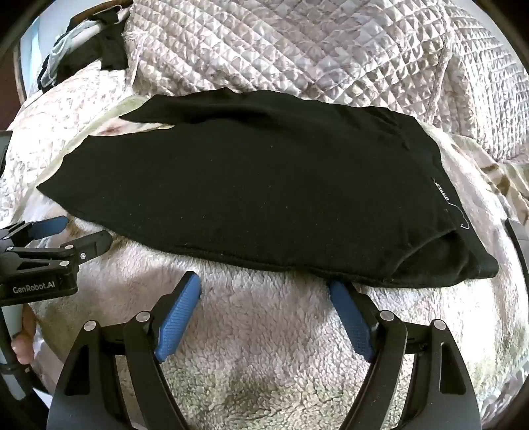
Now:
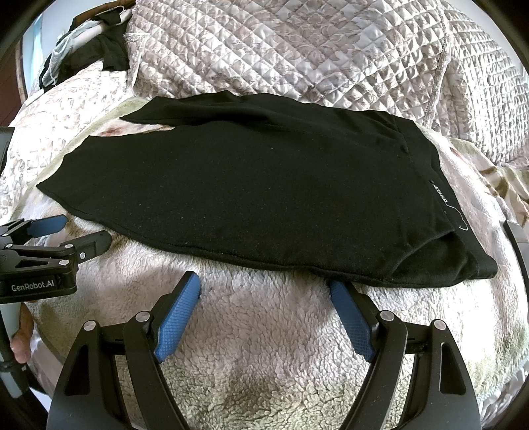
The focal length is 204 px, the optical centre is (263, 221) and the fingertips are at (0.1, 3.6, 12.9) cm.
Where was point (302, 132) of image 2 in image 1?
[302, 129]
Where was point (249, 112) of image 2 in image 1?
[249, 109]
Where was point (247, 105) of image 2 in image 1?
[246, 102]
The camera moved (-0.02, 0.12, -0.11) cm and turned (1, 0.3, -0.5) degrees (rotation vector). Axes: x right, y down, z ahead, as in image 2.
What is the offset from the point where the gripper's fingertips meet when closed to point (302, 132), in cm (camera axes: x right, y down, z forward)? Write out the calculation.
In image 1: (302, 129)
Lens distortion: small
Without the rotation = (302, 129) rotated by (-1, -0.3, 0.5) degrees = (301, 134)
Parallax in y = 134 - 132 = 2 px, too small to triangulate
Depth by eye: about 22.6 cm
Right of the camera: about 4.8 cm
Down from the camera: about -10.8 cm
Offset = (right, down, depth) - fingertips = (4.8, -10.8, 22.6) - (0.1, 3.6, 12.9) = (4.7, -14.4, 9.7) cm
Between the fingers? no
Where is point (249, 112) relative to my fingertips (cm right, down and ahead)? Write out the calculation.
In image 1: (249, 109)
Lens distortion: too large to triangulate
Depth by eye: about 24.1 cm
Right of the camera: about -1.8 cm
Down from the camera: about -14.5 cm
Offset = (right, down, depth) - fingertips = (-1.8, -14.5, 24.1) - (0.1, 3.6, 12.9) = (-1.9, -18.1, 11.2) cm
Between the fingers? no
